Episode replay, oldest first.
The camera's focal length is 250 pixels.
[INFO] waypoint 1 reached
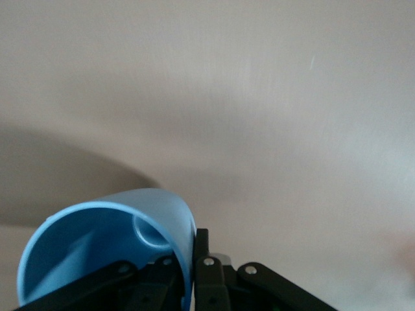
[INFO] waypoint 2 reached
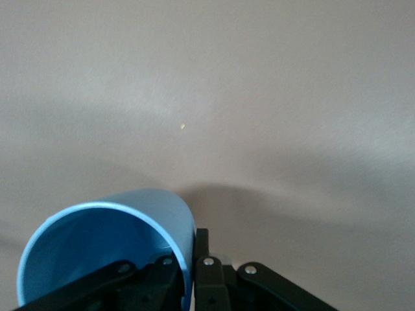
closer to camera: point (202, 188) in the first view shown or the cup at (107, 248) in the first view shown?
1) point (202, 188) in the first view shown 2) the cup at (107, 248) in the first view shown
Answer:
2
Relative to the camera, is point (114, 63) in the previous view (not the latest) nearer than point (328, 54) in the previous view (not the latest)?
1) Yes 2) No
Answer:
1
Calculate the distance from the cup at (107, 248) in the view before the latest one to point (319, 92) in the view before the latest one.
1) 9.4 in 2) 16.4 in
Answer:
1
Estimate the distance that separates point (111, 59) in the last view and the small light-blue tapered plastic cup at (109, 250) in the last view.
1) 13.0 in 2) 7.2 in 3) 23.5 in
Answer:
2
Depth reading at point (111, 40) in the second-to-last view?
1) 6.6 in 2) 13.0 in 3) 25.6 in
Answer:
1
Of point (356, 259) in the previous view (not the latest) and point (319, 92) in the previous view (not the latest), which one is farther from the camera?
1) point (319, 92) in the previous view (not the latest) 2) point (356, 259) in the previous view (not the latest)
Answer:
2
